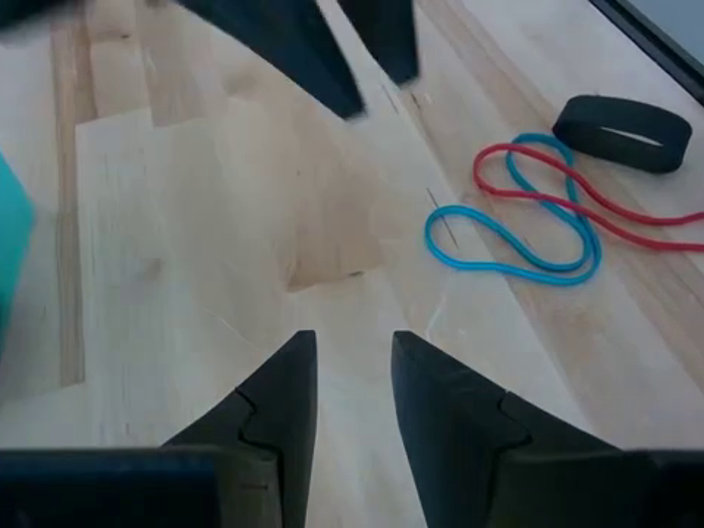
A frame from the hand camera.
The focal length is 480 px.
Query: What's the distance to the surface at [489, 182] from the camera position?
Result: ~23.2 centimeters.
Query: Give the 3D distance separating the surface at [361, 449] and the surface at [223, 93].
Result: ~20.5 centimeters.
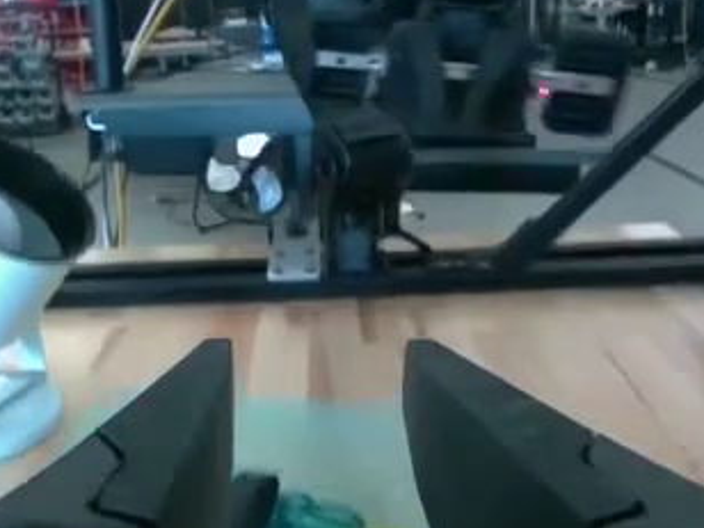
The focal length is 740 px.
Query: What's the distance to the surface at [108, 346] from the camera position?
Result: ~60.2 centimeters.
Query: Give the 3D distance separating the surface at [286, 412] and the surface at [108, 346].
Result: ~18.7 centimeters.
